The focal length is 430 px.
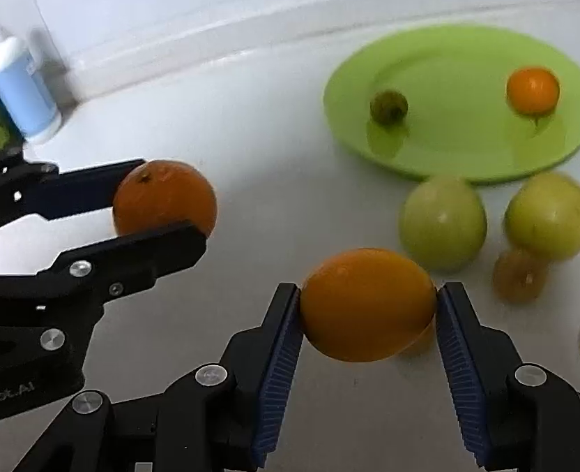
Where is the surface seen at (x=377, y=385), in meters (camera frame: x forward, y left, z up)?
(0.199, -0.040, -0.074)

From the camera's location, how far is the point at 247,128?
36.4 cm

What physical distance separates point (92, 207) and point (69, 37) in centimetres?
42.7

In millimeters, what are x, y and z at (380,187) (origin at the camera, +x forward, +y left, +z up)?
(280, -60, 32)

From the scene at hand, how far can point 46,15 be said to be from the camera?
1.417 feet

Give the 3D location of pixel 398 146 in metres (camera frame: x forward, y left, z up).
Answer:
(0.283, -0.074, 0.061)

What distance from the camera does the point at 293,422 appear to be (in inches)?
7.79

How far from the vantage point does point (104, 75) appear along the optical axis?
1.598ft

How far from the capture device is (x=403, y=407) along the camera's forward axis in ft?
0.615

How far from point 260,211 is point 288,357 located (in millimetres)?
199

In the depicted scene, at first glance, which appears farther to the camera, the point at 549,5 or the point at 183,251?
the point at 549,5

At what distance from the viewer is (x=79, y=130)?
18.04 inches

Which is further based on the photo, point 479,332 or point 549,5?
point 549,5

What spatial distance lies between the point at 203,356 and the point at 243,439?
17.0cm

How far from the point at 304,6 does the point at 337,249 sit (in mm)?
312

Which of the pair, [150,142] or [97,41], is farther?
[97,41]

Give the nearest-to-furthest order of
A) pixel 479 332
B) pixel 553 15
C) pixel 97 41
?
pixel 479 332 < pixel 553 15 < pixel 97 41

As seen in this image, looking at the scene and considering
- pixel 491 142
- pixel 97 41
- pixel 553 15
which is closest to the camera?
pixel 491 142

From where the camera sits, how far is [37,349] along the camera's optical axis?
0.089m

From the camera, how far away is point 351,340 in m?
0.109

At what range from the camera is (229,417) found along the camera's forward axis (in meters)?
0.078

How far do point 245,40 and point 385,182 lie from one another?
28.5 centimetres

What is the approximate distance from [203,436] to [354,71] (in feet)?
1.116
